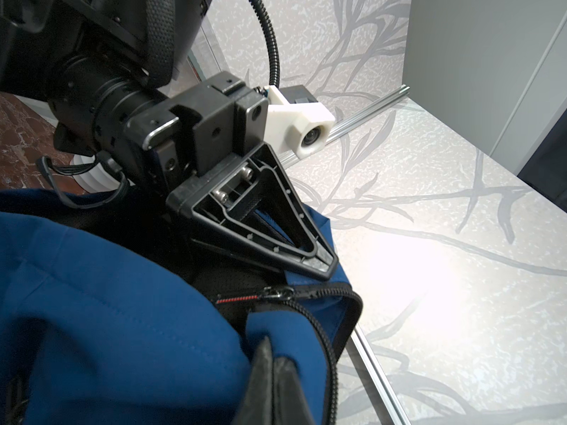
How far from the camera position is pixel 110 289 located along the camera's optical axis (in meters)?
0.10

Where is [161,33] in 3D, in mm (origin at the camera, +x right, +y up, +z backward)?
(-70, 96, -133)

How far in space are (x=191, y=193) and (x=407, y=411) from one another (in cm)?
63.9

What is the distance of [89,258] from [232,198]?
71 mm

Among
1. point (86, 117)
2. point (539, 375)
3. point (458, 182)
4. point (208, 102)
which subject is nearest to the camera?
point (208, 102)

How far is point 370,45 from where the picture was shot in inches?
28.88

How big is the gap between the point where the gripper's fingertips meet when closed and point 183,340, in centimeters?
3.4

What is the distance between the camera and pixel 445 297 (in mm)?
589

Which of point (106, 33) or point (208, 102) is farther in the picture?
point (106, 33)

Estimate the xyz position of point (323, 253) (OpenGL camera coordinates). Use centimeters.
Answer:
(2.1, -2.0, -13.0)

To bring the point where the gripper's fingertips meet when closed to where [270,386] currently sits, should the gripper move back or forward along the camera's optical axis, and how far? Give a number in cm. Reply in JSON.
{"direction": "back", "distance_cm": 2.5}

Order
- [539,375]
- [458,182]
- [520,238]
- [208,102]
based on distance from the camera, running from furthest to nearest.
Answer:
[458,182] → [520,238] → [539,375] → [208,102]

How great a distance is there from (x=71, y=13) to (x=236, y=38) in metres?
0.53

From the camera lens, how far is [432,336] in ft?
1.84

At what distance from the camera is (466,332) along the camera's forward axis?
549 millimetres

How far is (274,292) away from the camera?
11.3 cm

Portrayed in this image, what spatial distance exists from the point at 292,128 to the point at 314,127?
1.8 cm

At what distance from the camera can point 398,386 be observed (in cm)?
53.5

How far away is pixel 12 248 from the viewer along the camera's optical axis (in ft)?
0.33

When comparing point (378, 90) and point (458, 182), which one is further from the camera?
point (378, 90)

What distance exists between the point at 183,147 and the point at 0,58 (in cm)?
11.3

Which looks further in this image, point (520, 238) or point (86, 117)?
point (520, 238)

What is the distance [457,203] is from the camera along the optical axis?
0.68 meters

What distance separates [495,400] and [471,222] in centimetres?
36.1

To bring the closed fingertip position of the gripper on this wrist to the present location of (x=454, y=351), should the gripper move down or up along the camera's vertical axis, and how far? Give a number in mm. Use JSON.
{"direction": "down", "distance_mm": 231}

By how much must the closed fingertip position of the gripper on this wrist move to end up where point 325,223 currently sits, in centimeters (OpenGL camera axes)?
(3.2, 4.5, -5.4)

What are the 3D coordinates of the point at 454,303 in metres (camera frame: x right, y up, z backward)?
(0.394, -0.198, -0.580)
